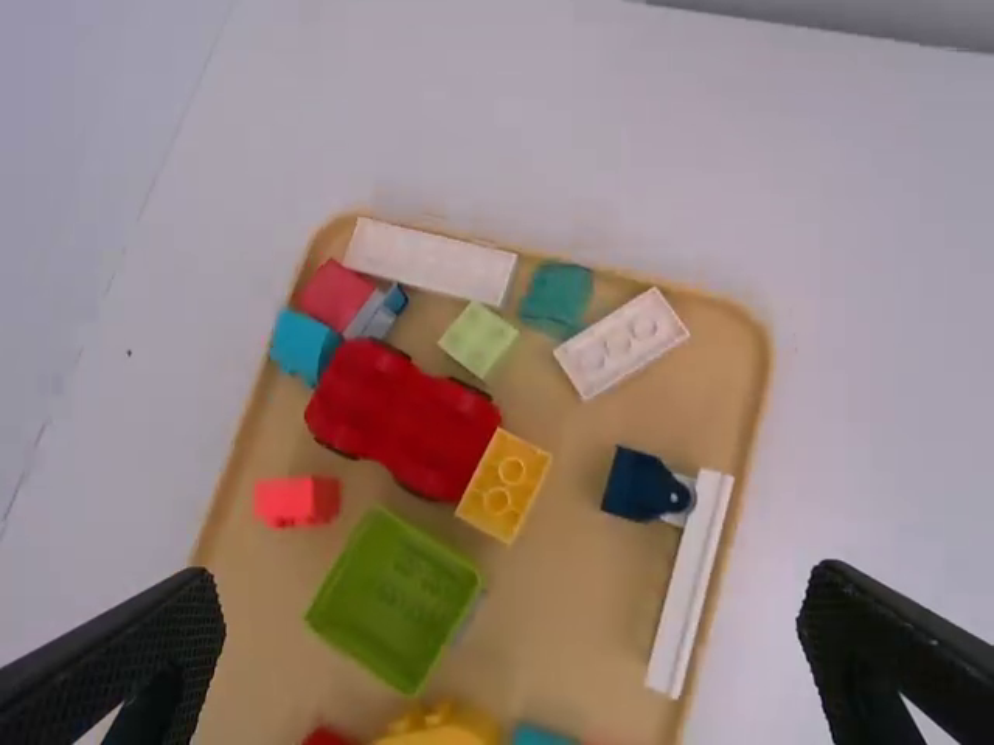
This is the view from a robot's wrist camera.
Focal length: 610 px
1. Give me the width of the studded yellow brick, please. Write numbers in words.
Three centimetres
2. Along its longest axis, how long is the studded yellow brick? Write numbers in words.
Five centimetres
